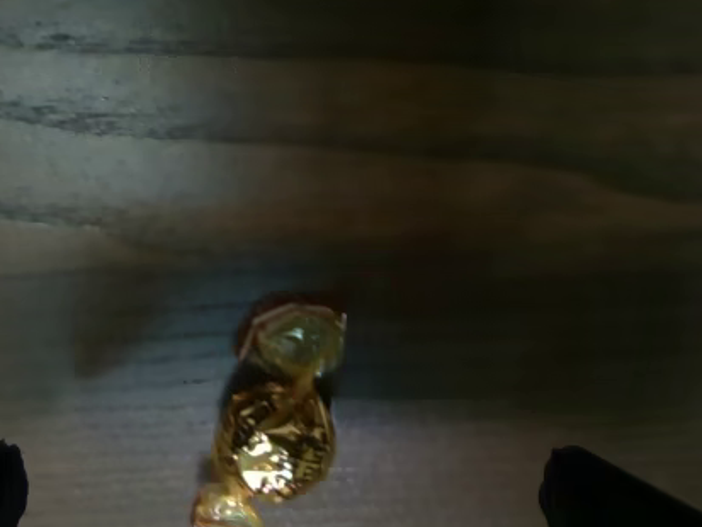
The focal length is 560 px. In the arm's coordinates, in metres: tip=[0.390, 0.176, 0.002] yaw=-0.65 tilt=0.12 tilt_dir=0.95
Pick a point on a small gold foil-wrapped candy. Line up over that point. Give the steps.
Small gold foil-wrapped candy: pixel (277, 432)
Going straight down, the gripper lands at: (291, 439)
Error right in the picture ~ -0.003 m
Error up in the picture ~ 0.002 m
Picture right, in the arm's axes = (cos(yaw), sin(yaw)) = (cos(-0.65), sin(-0.65)) = (0.796, -0.605)
Picture up, in the arm's axes = (-sin(yaw), cos(yaw)) = (0.605, 0.796)
Move = error right * picture right + error up * picture up = -0.003 * (0.796, -0.605) + 0.002 * (0.605, 0.796) = (-0.001, 0.003) m
Target = tip + move = (0.390, 0.176) + (-0.001, 0.003) = (0.389, 0.179) m
Length of the move = sqrt((-0.001)**2 + 0.003**2) = 0.003 m
Lined up before moving (within 0.02 m)? 0.003 < 0.02, so yes
